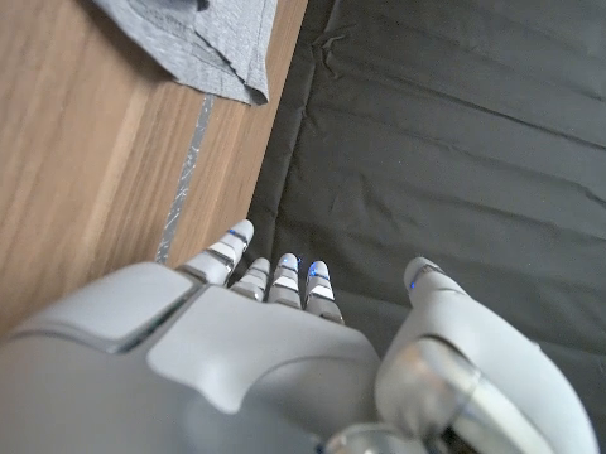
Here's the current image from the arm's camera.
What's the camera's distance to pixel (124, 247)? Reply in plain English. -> Seen from the camera, pixel (124, 247) lies at a depth of 17.9 cm.
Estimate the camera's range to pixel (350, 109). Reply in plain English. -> Looking through the camera, pixel (350, 109) is about 53.0 cm away.
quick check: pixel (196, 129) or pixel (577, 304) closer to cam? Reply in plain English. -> Pixel (196, 129) and pixel (577, 304) differ in depth, and the closer of them is pixel (196, 129).
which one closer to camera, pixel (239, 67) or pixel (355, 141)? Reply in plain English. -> For pixel (239, 67) versus pixel (355, 141), closer to the camera is pixel (239, 67).
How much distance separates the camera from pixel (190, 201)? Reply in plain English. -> The depth of pixel (190, 201) is 26.0 cm.
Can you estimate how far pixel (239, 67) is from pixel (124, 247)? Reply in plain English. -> The distance from pixel (124, 247) to pixel (239, 67) is 18.9 cm.
